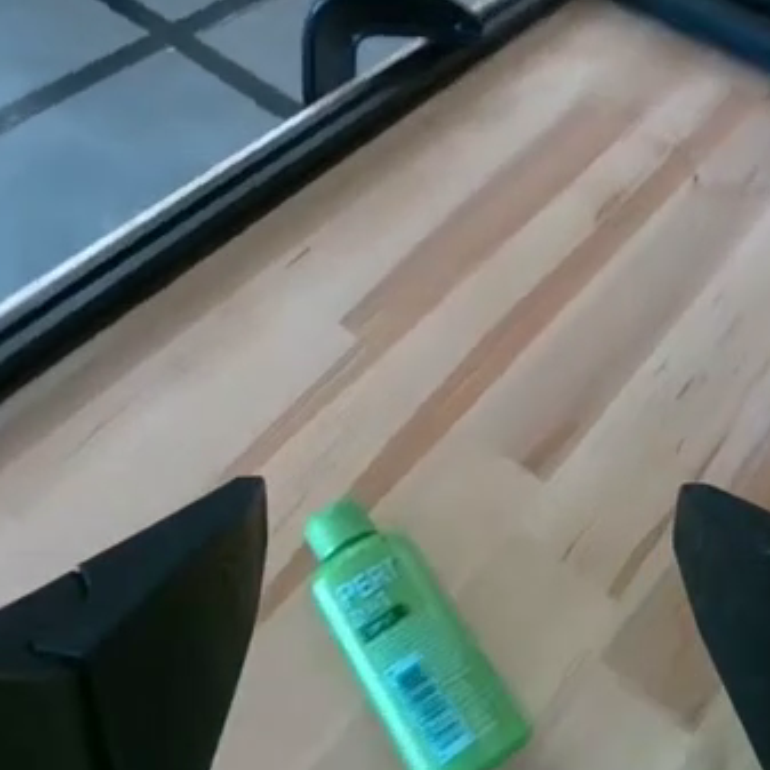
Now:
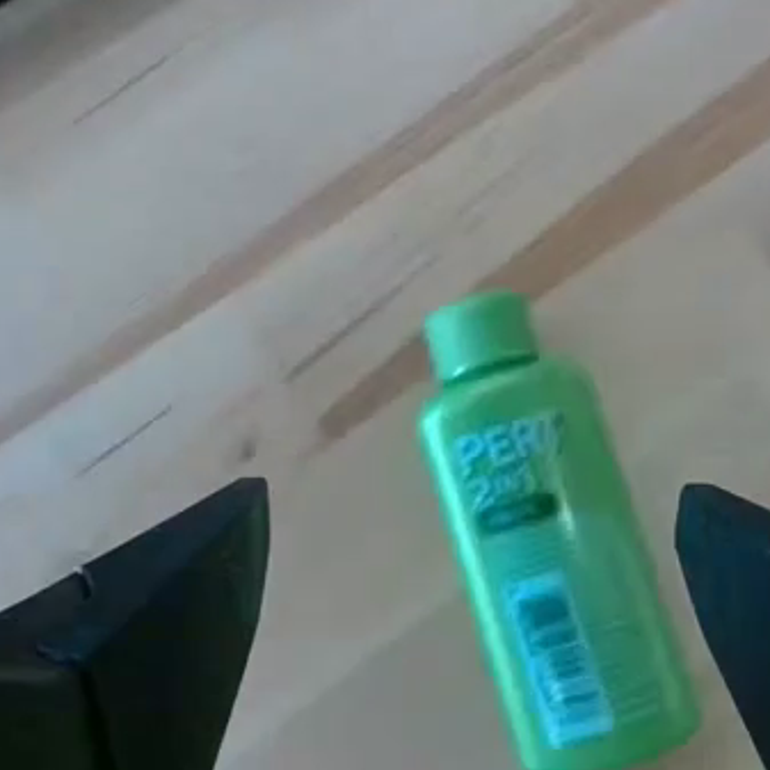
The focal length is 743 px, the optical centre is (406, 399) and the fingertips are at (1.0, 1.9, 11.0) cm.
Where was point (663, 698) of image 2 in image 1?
[499, 715]
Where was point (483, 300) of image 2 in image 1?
[336, 507]
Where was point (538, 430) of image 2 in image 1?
[384, 569]
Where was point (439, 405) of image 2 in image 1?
[322, 574]
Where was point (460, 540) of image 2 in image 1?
[349, 650]
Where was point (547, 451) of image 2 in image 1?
[393, 579]
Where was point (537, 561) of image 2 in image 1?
[402, 648]
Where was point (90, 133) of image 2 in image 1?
[74, 462]
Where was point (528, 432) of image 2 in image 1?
[379, 572]
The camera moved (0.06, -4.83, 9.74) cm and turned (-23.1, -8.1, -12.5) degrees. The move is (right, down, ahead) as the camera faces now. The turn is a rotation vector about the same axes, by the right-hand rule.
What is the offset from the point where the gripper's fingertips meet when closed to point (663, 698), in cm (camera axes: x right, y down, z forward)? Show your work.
Match in image 1: (499, 715)
Lens distortion: small
With the camera's turn undone = (499, 715) rotated by (23.1, 8.1, 12.5) degrees = (561, 426)
Parallax in y = 426 - 698 = -272 px
Pixels from centre = 426 - 399 = 27 px
Depth = (focal length * move down - pixels from centre * move ahead) / parallax = (743 * (-4.83) - 27 * 9.74) / (-272) = (-3588.69 - 262.98) / (-272) = -3851.67 / (-272) = 14.2 cm
Right of the camera = (x - centre x) * depth / focal length = (663 - 406) * 14.2 / 743 = 4.9 cm
Down from the camera = (y - centre y) * depth / focal length = (698 - 399) * 14.2 / 743 = 5.7 cm
From the fingertips = (right, down, depth) - fingertips = (4.9, 5.7, 14.2) - (1.0, 1.9, 11.0) = (3.9, 3.8, 3.2) cm
Is that point where the fingertips would close? no
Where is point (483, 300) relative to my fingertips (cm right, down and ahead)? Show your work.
Match in image 1: (336, 507)
Lens distortion: small
With the camera's turn undone = (336, 507) rotated by (23.1, 8.1, 12.5) degrees = (453, 198)
Parallax in y = 198 - 300 = -102 px
Pixels from centre = 198 - 399 = -201 px
Depth = (focal length * move down - pixels from centre * move ahead) / parallax = (743 * (-4.83) - (-201) * 9.74) / (-102) = (-3588.69 - (-1957.74)) / (-102) = -1630.95 / (-102) = 16.0 cm
Right of the camera = (x - centre x) * depth / focal length = (483 - 406) * 16.0 / 743 = 1.7 cm
Down from the camera = (y - centre y) * depth / focal length = (300 - 399) * 16.0 / 743 = -2.1 cm
From the fingertips = (right, down, depth) - fingertips = (1.7, -2.1, 16.0) - (1.0, 1.9, 11.0) = (0.7, -4.0, 5.0) cm
Is that point where the fingertips would close? no
